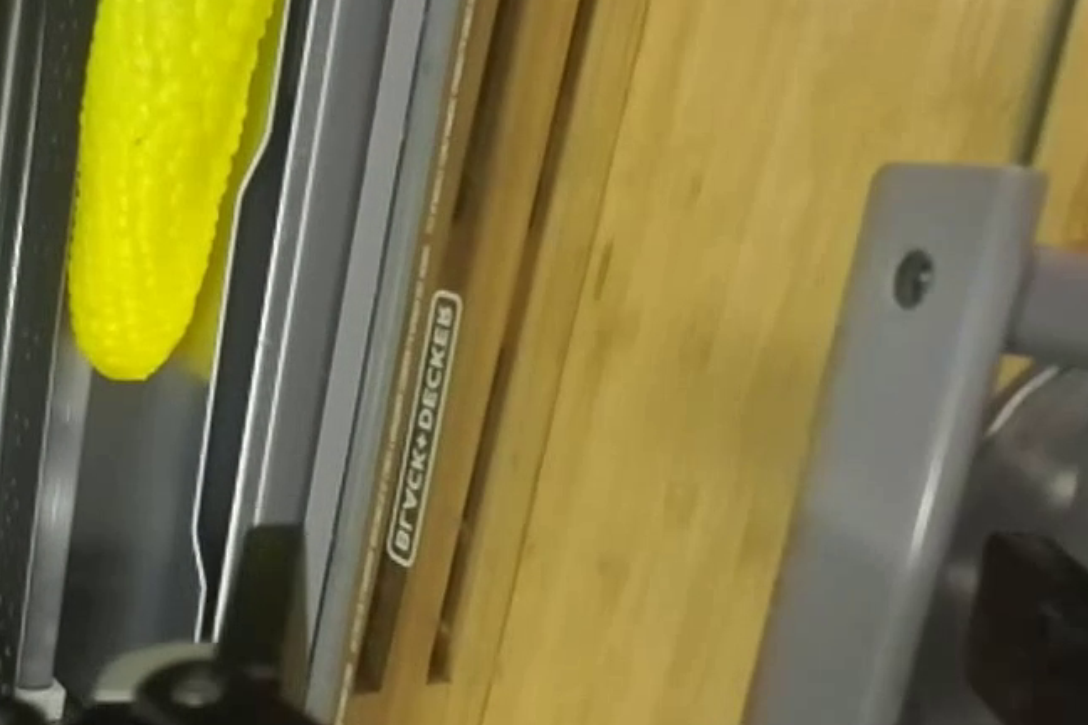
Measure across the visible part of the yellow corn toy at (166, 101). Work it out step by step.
Physical span ≈ 4.7 cm
Edge pixels: (86, 88), (245, 115)
Apparent span = √((245 − 86)² + (115 − 88)²) = 161 px
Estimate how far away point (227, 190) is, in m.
0.357
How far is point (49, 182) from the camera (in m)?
0.458
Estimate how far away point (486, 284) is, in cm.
33.8
